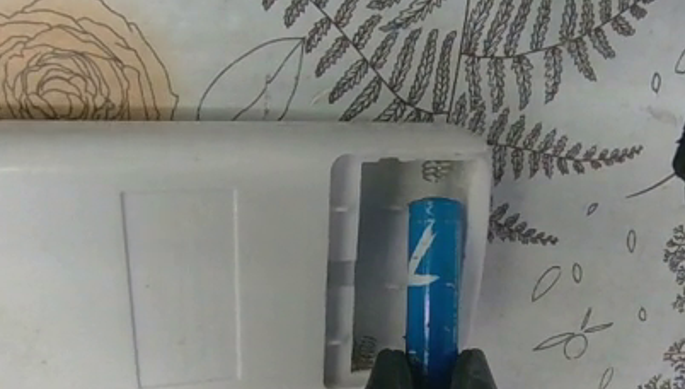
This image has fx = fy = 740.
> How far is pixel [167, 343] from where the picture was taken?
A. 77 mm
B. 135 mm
B.
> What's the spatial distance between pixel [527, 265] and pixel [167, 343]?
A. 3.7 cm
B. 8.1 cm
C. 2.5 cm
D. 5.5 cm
B.
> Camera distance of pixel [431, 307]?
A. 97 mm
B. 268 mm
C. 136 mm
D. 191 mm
C.
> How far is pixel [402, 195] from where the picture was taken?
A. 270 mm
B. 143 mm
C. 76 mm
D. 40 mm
B.
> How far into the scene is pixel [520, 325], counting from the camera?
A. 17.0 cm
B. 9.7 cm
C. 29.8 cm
A.
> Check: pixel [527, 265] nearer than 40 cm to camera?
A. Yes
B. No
A.
